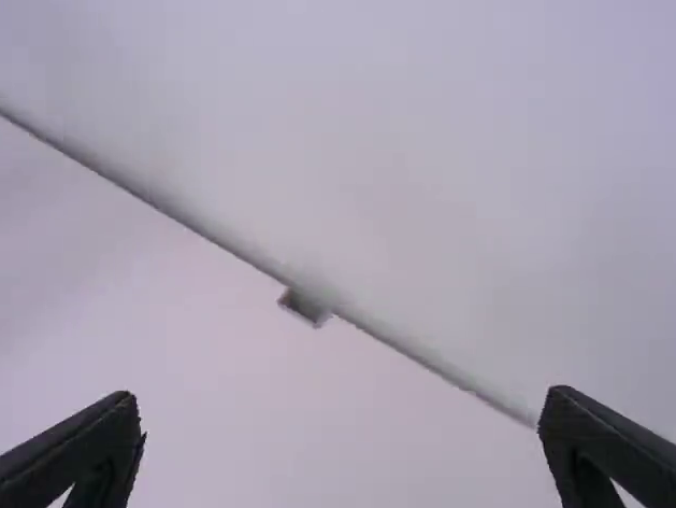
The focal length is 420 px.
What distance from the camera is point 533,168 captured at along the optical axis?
1.037ft

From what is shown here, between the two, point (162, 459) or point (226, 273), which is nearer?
point (162, 459)

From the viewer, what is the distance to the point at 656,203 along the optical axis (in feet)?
0.940

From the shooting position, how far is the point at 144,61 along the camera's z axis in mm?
476

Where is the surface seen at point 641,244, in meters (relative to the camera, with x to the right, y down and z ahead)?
(0.223, -0.007, 0.306)

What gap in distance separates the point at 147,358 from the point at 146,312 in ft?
0.204

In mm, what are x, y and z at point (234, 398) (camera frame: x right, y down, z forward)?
(-109, 153, 443)

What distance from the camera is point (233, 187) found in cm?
52.4

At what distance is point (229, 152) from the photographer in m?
0.490

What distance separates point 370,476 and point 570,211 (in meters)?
0.301

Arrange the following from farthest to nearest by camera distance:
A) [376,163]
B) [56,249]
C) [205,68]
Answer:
[56,249], [205,68], [376,163]

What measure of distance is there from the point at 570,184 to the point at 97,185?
2.056 feet

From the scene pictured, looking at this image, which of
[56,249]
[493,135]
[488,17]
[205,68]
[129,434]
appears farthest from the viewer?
[56,249]

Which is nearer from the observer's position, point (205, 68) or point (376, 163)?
point (376, 163)

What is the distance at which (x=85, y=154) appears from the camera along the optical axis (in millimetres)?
683

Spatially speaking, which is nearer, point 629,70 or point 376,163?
point 629,70

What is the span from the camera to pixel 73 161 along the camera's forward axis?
0.661 m

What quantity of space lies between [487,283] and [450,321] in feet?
0.237

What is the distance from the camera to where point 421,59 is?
313 mm

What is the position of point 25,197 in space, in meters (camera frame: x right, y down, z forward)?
(-0.448, -0.081, 0.601)

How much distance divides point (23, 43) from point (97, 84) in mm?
148

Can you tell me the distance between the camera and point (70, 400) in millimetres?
423

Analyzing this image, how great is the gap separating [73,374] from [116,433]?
1.427 ft
